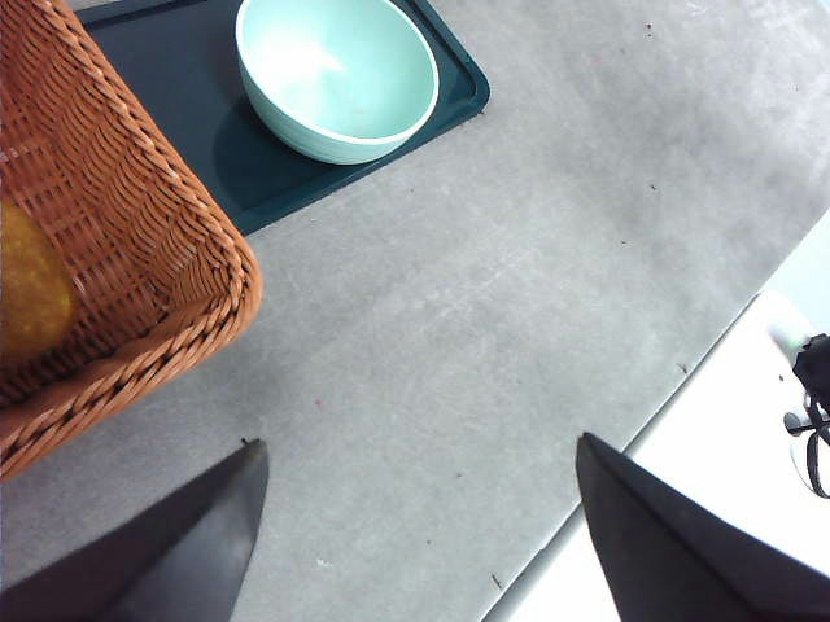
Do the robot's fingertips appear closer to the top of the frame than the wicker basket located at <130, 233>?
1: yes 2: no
2
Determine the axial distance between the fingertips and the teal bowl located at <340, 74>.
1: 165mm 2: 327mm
2
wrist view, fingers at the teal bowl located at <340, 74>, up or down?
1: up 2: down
1
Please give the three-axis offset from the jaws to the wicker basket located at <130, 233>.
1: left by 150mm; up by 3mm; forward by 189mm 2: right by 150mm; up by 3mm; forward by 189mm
1
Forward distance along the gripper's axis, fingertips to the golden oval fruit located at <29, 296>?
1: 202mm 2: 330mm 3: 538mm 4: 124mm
4
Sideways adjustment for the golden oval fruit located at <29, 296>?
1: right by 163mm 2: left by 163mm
2
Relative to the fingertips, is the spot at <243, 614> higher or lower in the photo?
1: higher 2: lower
2
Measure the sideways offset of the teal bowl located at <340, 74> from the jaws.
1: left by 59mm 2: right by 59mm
1
